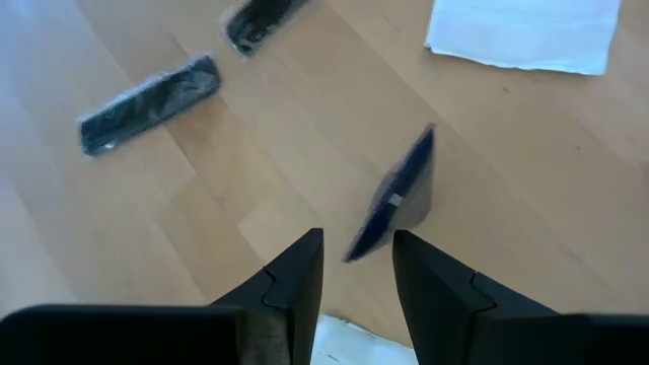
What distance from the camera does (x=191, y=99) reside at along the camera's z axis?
0.761 ft

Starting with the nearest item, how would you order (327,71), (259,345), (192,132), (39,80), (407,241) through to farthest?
(259,345) → (407,241) → (327,71) → (192,132) → (39,80)

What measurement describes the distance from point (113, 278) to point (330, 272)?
166 millimetres

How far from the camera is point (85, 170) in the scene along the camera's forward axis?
25.4 cm

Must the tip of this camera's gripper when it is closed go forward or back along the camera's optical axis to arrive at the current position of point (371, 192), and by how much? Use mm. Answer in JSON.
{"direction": "forward", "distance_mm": 83}

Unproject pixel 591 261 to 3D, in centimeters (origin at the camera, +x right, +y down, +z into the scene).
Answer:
(13.1, 3.7, 16.1)

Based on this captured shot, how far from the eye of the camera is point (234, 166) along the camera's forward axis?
0.718 feet

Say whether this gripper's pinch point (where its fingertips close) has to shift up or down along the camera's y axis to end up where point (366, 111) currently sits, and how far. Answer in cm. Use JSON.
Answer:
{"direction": "up", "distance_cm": 6.4}

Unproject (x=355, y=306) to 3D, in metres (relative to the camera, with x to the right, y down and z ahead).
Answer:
(0.016, 0.070, 0.190)

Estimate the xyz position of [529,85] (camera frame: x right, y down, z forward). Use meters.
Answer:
(0.109, -0.054, 0.175)

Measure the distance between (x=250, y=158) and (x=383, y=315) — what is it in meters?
0.127

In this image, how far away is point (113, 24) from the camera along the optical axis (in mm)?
258

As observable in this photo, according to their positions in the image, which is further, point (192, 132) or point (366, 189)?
point (192, 132)

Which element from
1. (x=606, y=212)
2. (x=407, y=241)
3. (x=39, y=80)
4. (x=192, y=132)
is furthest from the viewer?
(x=39, y=80)

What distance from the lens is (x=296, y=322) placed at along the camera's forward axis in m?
0.062

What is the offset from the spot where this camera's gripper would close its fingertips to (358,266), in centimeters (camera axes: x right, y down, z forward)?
(0.8, 2.8, 8.2)

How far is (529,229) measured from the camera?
169mm

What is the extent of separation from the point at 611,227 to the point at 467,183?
7.0 cm

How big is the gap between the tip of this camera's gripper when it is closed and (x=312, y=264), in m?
0.034

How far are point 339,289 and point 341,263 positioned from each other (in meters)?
0.016

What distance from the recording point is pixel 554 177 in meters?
0.168

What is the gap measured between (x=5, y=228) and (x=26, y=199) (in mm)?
32

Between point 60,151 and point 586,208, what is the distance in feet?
1.190

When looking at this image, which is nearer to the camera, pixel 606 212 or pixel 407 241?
pixel 407 241

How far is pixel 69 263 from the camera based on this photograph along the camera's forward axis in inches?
9.89

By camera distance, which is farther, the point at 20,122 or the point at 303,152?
the point at 20,122

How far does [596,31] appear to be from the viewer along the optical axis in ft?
0.551
